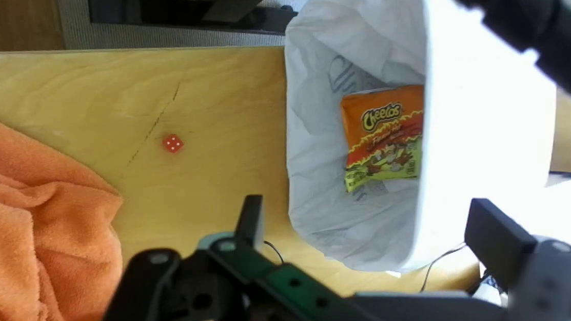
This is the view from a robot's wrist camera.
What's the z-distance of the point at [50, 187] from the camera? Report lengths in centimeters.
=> ~35.6 cm
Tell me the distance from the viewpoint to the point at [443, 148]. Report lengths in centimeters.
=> ~30.6 cm
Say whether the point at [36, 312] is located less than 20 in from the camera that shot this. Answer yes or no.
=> yes
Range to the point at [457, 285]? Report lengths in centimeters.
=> ~64.8 cm
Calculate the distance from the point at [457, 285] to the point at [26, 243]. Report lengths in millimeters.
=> ~632 mm
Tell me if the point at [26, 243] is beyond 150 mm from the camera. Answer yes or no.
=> yes
